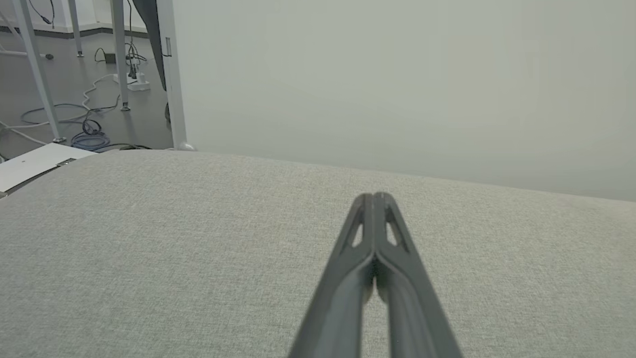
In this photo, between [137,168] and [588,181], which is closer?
[137,168]

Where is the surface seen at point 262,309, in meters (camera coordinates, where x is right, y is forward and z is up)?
(-0.040, 0.246, -0.095)

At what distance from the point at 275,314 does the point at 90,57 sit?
261.7 cm

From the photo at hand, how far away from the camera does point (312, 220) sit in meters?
0.339

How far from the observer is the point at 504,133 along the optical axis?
63.7 centimetres

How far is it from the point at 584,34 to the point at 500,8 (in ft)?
0.541

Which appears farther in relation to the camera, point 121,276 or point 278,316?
point 121,276

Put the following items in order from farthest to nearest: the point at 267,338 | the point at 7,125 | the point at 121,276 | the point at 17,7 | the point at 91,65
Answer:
the point at 91,65 → the point at 7,125 → the point at 17,7 → the point at 121,276 → the point at 267,338

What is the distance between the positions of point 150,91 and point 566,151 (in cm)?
187.0

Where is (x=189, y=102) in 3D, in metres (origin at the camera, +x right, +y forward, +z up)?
(-0.258, 0.706, 0.155)

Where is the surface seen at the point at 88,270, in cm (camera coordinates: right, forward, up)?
(-17.8, 27.5, -7.1)

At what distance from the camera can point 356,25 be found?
0.581m

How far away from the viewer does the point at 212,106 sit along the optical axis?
0.703m

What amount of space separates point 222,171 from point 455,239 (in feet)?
0.938

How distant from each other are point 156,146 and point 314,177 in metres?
1.048

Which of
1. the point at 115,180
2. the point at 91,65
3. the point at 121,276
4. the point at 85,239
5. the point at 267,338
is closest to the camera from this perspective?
the point at 267,338

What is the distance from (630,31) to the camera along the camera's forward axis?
507 millimetres

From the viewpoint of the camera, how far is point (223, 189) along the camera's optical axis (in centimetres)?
38.4

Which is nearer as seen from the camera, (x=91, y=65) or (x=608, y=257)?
(x=608, y=257)

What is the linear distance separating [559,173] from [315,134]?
0.540 metres

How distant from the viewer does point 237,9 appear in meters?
0.600

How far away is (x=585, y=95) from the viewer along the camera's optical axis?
22.57 inches

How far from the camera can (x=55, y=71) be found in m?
2.005
